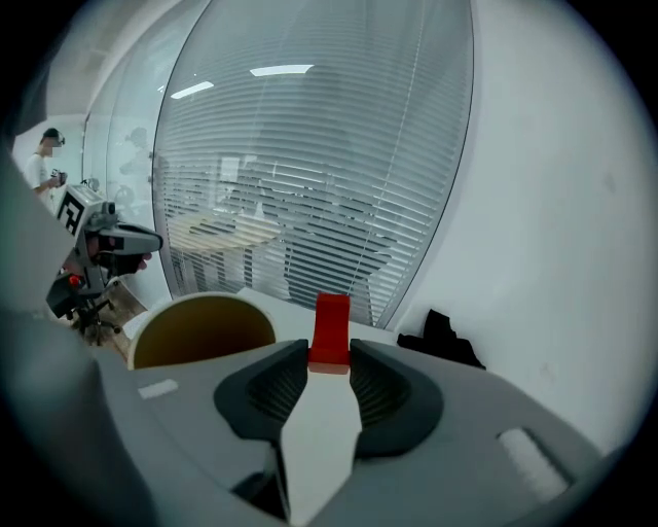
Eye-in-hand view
point 341,121 range from camera - 0.32 m
Distance (point 196,306, the container at 200,330) - 0.05 m
point 253,212 depth estimate - 0.44 m
